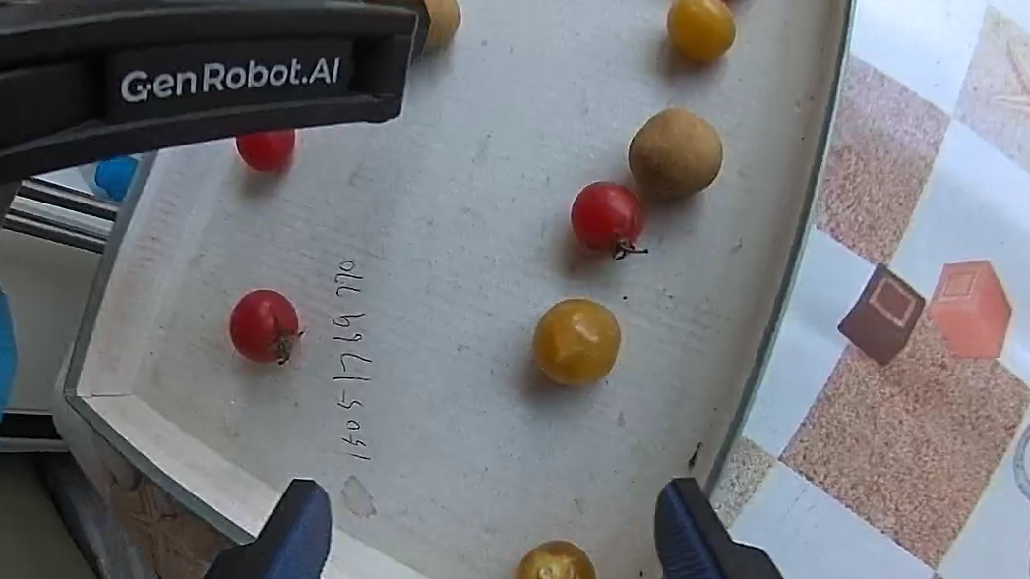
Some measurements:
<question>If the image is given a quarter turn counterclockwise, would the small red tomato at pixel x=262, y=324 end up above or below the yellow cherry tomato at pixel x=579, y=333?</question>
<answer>below</answer>
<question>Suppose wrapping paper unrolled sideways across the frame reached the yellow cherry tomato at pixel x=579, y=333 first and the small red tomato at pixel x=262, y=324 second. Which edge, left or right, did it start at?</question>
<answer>right</answer>
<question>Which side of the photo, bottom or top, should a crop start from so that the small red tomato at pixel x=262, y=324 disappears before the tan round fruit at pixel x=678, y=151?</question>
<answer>bottom</answer>
